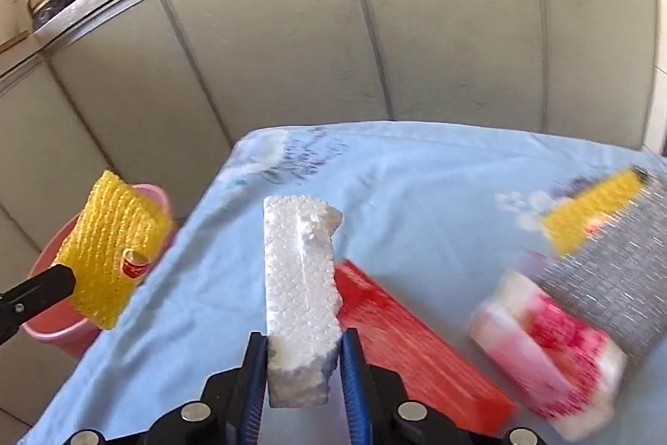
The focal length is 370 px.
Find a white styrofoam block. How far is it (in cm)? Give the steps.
Pixel: (302, 301)
Opposite edges: (266, 302), (340, 302)
Size in the image = 340 - 266 = 74 px
True size ≈ 2.6 cm
Depth = focal length * true size / size in the image = 370 * 2.6 / 74 = 13.0 cm
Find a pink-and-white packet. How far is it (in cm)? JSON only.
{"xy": [567, 361], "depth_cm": 13.9}
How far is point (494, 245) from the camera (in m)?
0.228
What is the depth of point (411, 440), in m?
0.070
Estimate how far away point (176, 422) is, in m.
0.071
